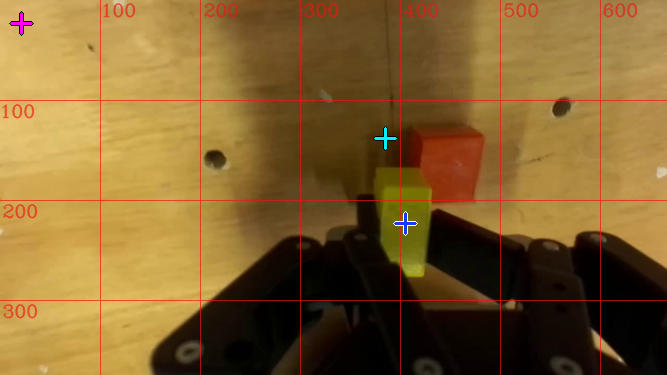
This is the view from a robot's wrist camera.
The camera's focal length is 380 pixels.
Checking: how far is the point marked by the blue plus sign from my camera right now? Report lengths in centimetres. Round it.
around 14 cm
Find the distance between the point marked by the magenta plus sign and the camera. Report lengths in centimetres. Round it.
around 14 cm
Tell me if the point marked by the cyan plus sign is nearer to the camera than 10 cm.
no
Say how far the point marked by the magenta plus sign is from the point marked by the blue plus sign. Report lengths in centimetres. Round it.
around 16 cm
